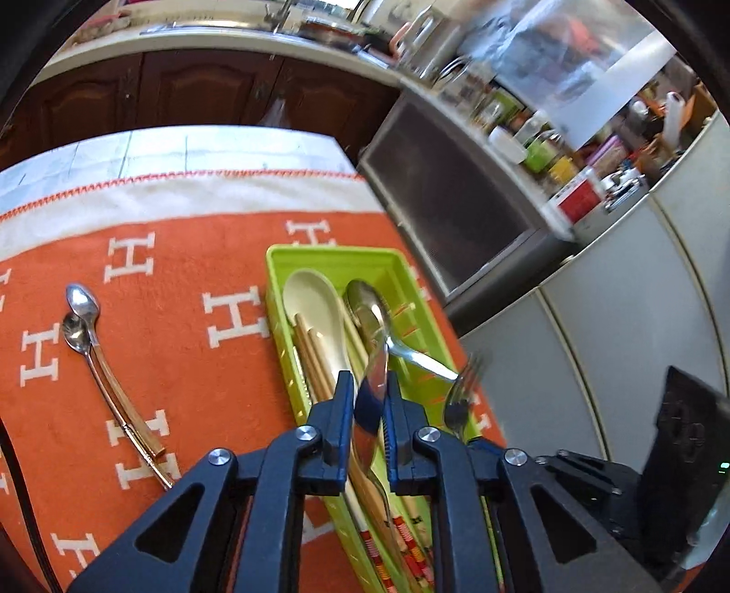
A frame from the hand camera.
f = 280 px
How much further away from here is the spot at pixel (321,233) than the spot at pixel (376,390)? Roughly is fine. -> Around 7 inches deeper.
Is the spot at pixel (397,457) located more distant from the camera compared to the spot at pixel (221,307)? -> no
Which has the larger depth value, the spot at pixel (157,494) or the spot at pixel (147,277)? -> The spot at pixel (147,277) lies farther out.
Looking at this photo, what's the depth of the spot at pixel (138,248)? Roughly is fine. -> 7 inches, roughly.
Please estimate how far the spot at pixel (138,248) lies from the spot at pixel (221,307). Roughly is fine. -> Just about 4 inches.
